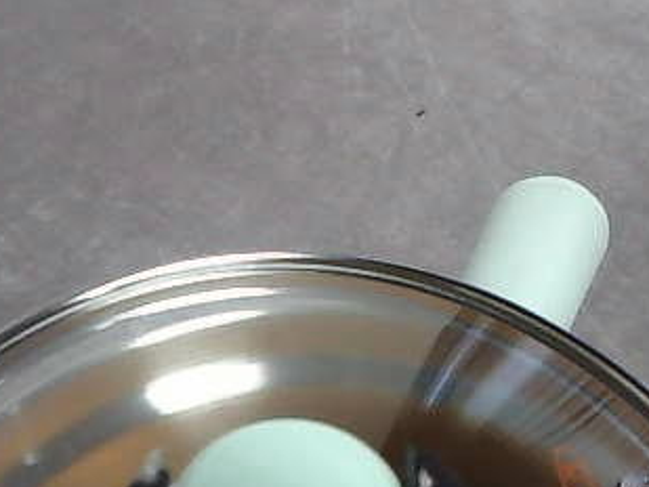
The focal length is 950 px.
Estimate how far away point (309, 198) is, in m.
0.431
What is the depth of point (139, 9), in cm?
55.1
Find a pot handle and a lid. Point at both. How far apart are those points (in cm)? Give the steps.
Pot handle: pixel (547, 231), depth ≈ 24.0 cm
Lid: pixel (9, 454), depth ≈ 16.7 cm
Offset across the image ≈ 12.1 cm
Depth offset = 24.0 - 16.7 = 7.3 cm
Straight-line distance = √(offset across the image² + depth offset²) = √(12.1² + 7.3²) = 14.1 cm
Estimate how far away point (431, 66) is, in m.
0.500
